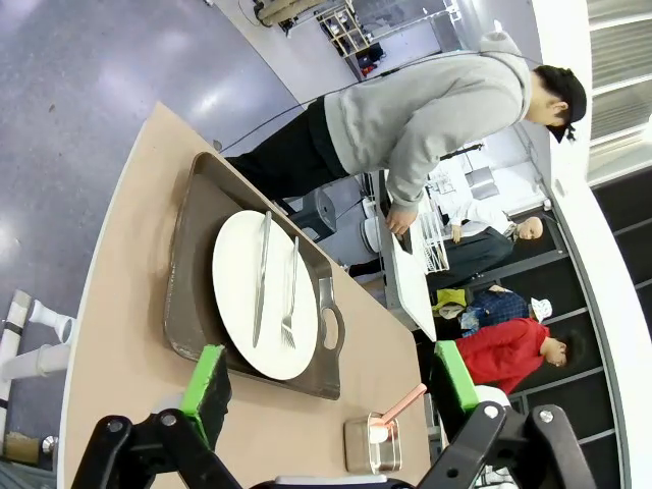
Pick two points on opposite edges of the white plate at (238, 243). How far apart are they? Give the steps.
Actual size: about 25.1 cm
Opposite edges: (237, 213), (292, 377)
Apparent size = sqrt((292 - 237)^2 + (377 - 213)^2) = 173 px
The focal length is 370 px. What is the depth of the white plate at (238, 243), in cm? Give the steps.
Distance = focal length * actual size / apparent size = 370 * 25.1 / 173 = 53.7 cm
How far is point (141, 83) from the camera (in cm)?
151.3
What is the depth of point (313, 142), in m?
1.046
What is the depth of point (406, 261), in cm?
164.6
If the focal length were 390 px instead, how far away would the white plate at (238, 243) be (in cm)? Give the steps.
Distance = focal length * actual size / apparent size = 390 * 25.1 / 173 = 56.6 cm
